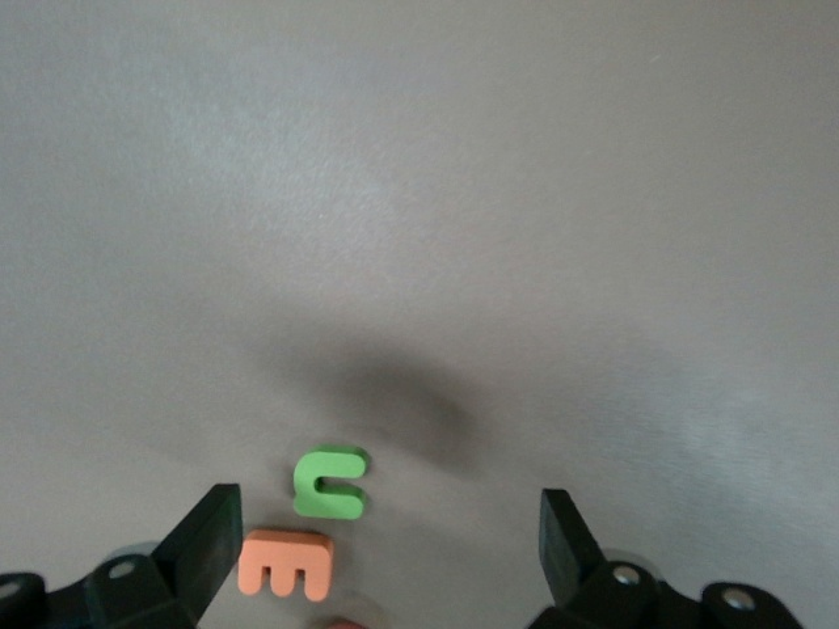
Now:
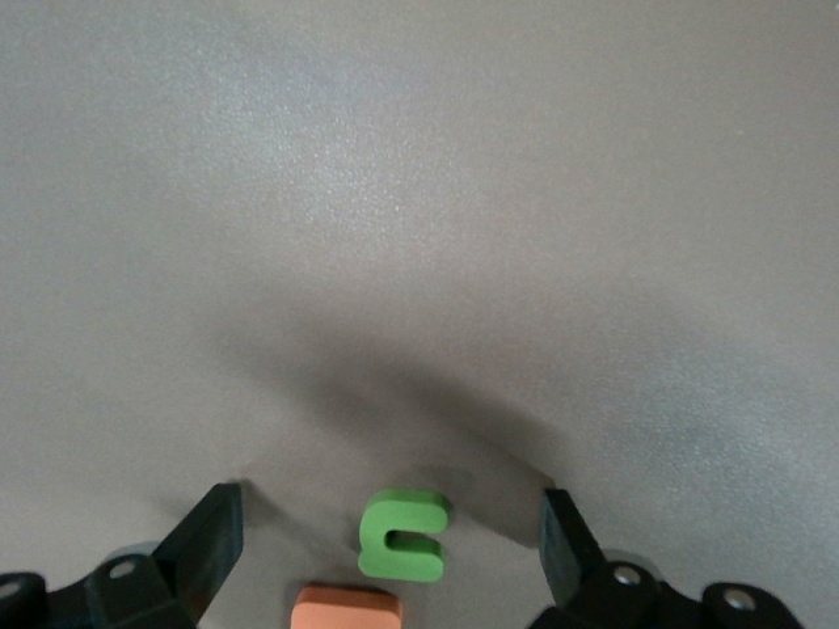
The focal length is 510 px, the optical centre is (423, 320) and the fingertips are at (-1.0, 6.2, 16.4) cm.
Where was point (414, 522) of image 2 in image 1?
[337, 469]
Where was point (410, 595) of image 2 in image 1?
[338, 531]
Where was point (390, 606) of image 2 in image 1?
[321, 541]
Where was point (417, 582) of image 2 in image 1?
[342, 519]
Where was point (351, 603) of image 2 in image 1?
[290, 540]
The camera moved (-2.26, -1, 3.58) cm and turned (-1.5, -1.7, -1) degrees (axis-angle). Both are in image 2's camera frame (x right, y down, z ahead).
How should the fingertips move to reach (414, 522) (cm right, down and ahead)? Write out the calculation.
Same point in image 1: (337, 469)
Lens distortion: small
Corrected for the turn = (337, 469) rotated by (1.5, 1.7, 1) degrees = (351, 453)
Parallax in y = 453 - 522 = -69 px
Pixels from centre = 453 - 320 = 133 px
Depth = (focal length * move down - pixels from centre * move ahead) / parallax = (510 * (-1) - 133 * 3.58) / (-69) = (-510 - 476.14) / (-69) = -986.14 / (-69) = 14.3 cm
Right of the camera = (x - centre x) * depth / focal length = (414 - 423) * 14.3 / 510 = -0.3 cm
Down from the camera = (y - centre y) * depth / focal length = (522 - 320) * 14.3 / 510 = 5.7 cm
From the fingertips = (right, down, depth) - fingertips = (-0.3, 5.7, 14.3) - (-1.0, 6.2, 16.4) = (0.7, -0.5, -2.1) cm
Between the fingers? yes
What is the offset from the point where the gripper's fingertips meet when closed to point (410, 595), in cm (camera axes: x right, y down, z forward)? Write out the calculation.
Same point in image 1: (338, 531)
Lens distortion: small
Corrected for the turn = (338, 531) rotated by (1.5, 1.7, 1) degrees = (351, 513)
Parallax in y = 513 - 595 = -82 px
Pixels from centre = 513 - 320 = 193 px
Depth = (focal length * move down - pixels from centre * move ahead) / parallax = (510 * (-1) - 193 * 3.58) / (-82) = (-510 - 690.94) / (-82) = -1200.94 / (-82) = 14.6 cm
Right of the camera = (x - centre x) * depth / focal length = (410 - 423) * 14.6 / 510 = -0.4 cm
Down from the camera = (y - centre y) * depth / focal length = (595 - 320) * 14.6 / 510 = 7.9 cm
From the fingertips = (right, down, depth) - fingertips = (-0.4, 7.9, 14.6) - (-1.0, 6.2, 16.4) = (0.6, 1.7, -1.8) cm
Between the fingers? maybe
